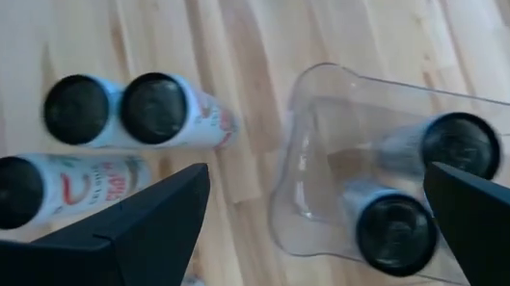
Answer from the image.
### how far r the fingers from the white printed soda can located at <38, 188>
Report lengths in inches. Leave out the unit.
9.3

